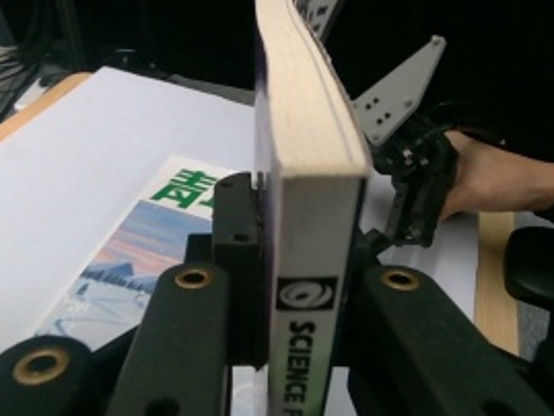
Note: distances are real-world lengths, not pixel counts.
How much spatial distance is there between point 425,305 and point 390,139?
0.988 feet

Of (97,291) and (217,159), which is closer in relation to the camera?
(97,291)

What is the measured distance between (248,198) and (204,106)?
0.479 metres

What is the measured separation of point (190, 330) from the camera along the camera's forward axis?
0.063m

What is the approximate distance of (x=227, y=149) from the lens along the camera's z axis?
0.498 meters

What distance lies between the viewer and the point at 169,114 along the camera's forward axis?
53.9 cm

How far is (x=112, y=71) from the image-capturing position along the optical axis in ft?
1.977

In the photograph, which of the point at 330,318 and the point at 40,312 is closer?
the point at 330,318

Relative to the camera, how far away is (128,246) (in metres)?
0.367

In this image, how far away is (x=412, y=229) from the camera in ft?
1.194

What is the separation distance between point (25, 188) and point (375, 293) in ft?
1.451

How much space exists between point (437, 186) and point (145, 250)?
9.47 inches

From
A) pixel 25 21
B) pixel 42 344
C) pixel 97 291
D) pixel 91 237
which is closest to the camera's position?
pixel 42 344

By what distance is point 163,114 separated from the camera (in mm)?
538

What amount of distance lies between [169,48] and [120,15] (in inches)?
8.07

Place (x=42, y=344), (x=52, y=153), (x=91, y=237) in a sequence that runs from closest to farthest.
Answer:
1. (x=42, y=344)
2. (x=91, y=237)
3. (x=52, y=153)

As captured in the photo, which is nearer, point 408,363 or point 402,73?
point 408,363

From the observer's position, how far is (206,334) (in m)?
0.062

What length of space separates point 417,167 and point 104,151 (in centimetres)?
32.2

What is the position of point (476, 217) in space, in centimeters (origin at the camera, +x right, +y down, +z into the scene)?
(19.7, 0.9, 45.9)

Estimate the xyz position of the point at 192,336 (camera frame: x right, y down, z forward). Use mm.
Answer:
(-12, 18, 61)

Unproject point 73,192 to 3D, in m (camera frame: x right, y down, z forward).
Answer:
(-0.202, -0.015, 0.429)

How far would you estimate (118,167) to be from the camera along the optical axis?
18.16 inches
